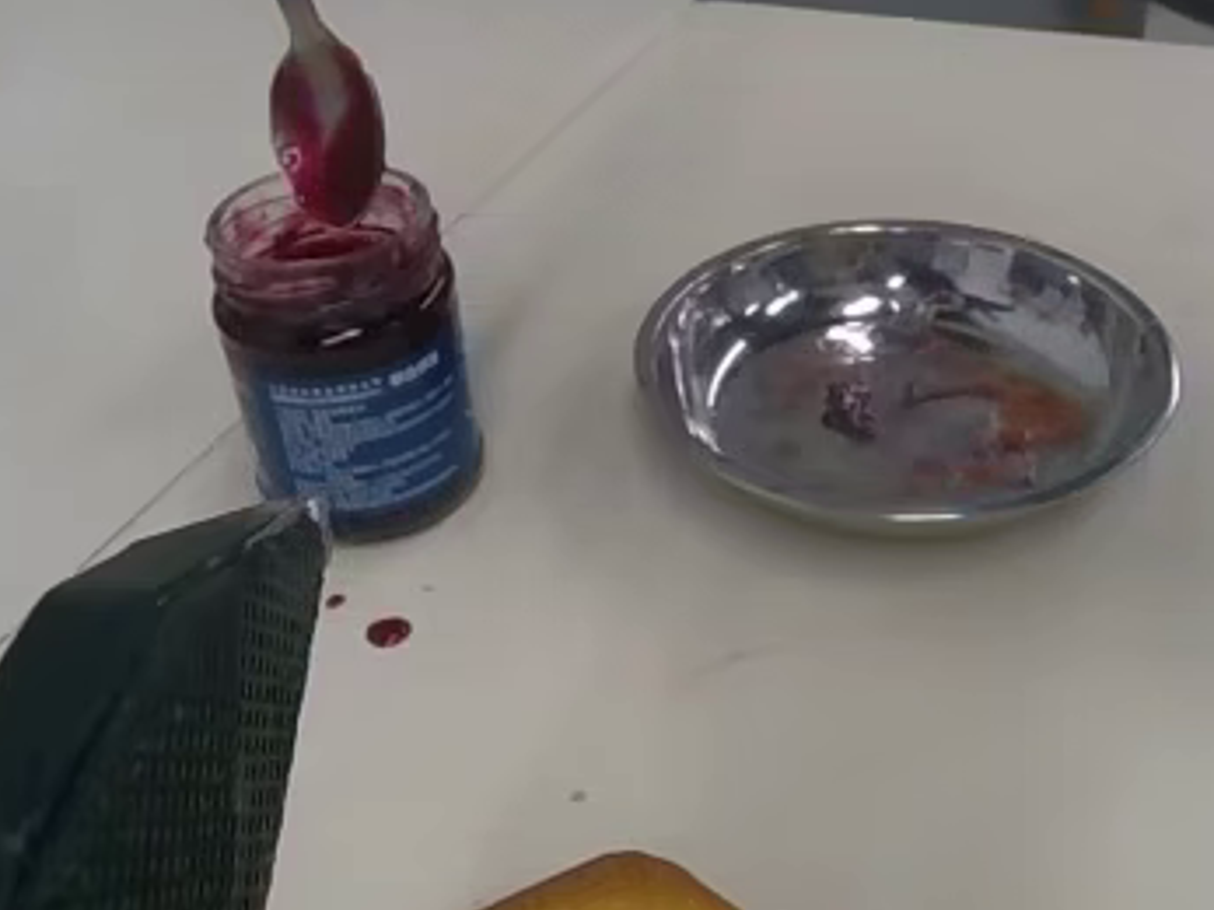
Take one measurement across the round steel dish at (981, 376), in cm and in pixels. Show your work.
Real size: about 13.7 cm
Edges: (638, 376), (1177, 376)
Size in the image = 1177 - 638 = 539 px
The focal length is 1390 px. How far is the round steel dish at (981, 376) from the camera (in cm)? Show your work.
Distance = focal length * real size / size in the image = 1390 * 13.7 / 539 = 35.3 cm
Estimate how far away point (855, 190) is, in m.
0.49
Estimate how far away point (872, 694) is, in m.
0.30
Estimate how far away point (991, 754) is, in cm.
28.4
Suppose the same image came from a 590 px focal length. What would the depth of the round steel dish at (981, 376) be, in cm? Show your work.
Distance = focal length * real size / size in the image = 590 * 13.7 / 539 = 15.0 cm
